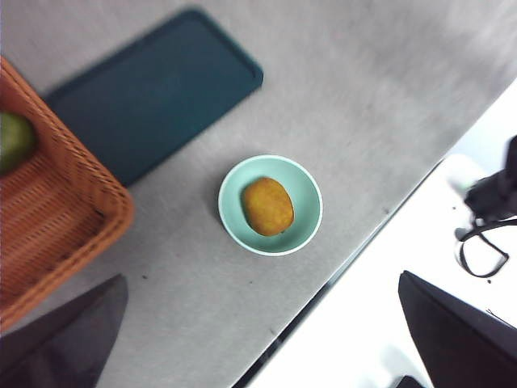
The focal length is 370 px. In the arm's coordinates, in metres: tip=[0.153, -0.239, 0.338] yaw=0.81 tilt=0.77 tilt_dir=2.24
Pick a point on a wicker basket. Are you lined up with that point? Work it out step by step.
Wicker basket: pixel (65, 208)
Going straight down, the gripper lands at: (228, 331)
Error right in the picture ≈ -0.192 m
Error up in the picture ≈ 0.132 m
Picture right, in the arm's axes = (cos(yaw), sin(yaw)) = (cos(0.81), sin(0.81)) = (0.689, 0.724)
Picture up, in the arm's axes = (-sin(yaw), cos(yaw)) = (-0.724, 0.689)
Move = error right × picture right + error up × picture up = -0.192 × (0.689, 0.724) + 0.132 × (-0.724, 0.689) = (-0.228, -0.048) m
Target = tip + move = (0.153, -0.239) + (-0.228, -0.048) = (-0.075, -0.287) m
Distance to move = √((-0.228)² + (-0.048)²) = 0.233 m
Lined up (within 0.02 m)? 0.233 ≥ 0.02, so no
